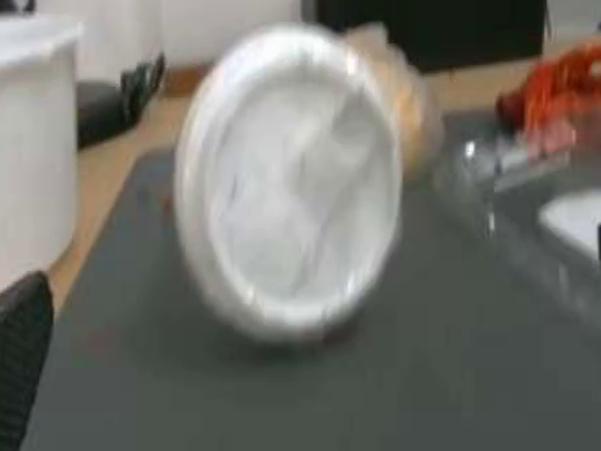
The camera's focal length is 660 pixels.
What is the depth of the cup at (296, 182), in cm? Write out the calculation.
True size ≈ 8.2 cm
Edges: (174, 188), (402, 177)
Size in pixels = sqrt((402 - 174)^2 + (188 - 177)^2) = 228 px
Distance from the camera = focal length * true size / size in pixels = 660 * 8.2 / 228 = 23.7 cm
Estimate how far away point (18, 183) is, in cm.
30.9
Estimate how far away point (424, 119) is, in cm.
36.6
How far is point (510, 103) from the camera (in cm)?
43.6
